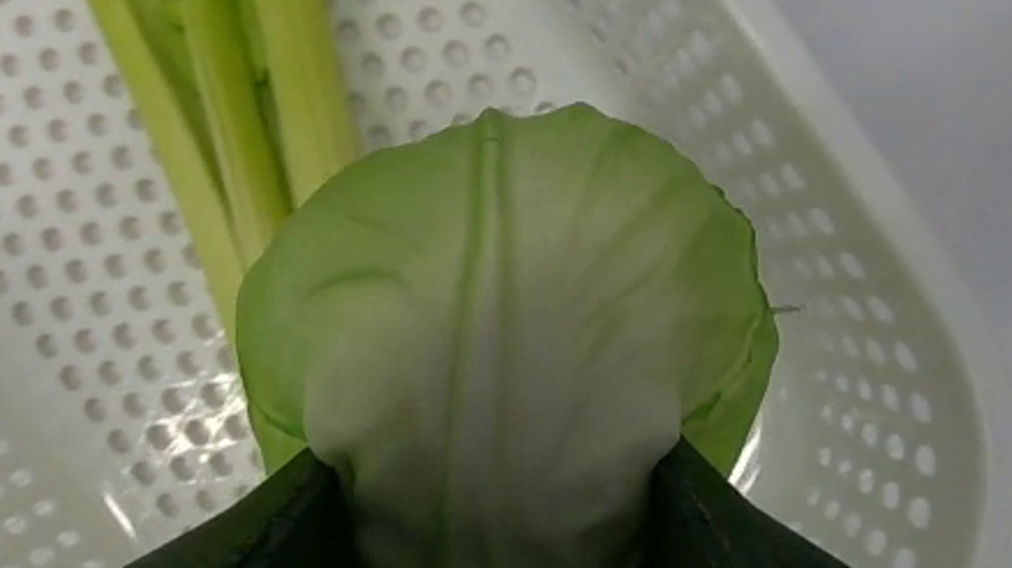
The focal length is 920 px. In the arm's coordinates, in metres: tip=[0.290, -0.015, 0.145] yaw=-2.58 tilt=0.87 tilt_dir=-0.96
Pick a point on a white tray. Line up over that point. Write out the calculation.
White tray: at (876, 352)
Spot straight below the gripper: (501, 452)
Error right in the picture: about 0.080 m
Error up in the picture: about 0.013 m
Picture right, in the arm's axes = (cos(yaw), sin(yaw)) = (cos(-2.58), sin(-2.58)) = (-0.846, -0.533)
Picture up, in the arm's axes = (-sin(yaw), cos(yaw)) = (0.533, -0.846)
Move = error right * picture right + error up * picture up = 0.080 * (-0.846, -0.533) + 0.013 * (0.533, -0.846) = (-0.061, -0.054) m
Target = tip + move = (0.290, -0.015) + (-0.061, -0.054) = (0.229, -0.069) m
Length of the move = sqrt((-0.061)^2 + (-0.054)^2) = 0.081 m
Lined up already (within 0.02 m)? 0.081 >= 0.02, so no
